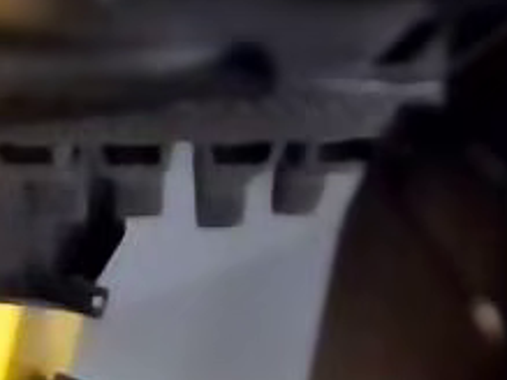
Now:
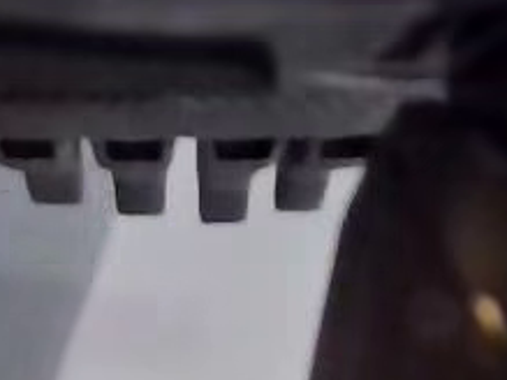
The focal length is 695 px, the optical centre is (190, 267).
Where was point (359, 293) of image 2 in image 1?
on the gripper
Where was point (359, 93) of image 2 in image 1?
on the gripper
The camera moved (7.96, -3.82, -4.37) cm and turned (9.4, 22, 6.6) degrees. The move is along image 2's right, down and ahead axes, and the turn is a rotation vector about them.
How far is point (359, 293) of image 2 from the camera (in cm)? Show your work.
Match in image 1: it moves with the camera, so can't triangulate
Depth ≈ 6.1 cm
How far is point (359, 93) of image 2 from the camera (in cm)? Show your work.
Match in image 1: it moves with the camera, so can't triangulate
Depth ≈ 6.6 cm
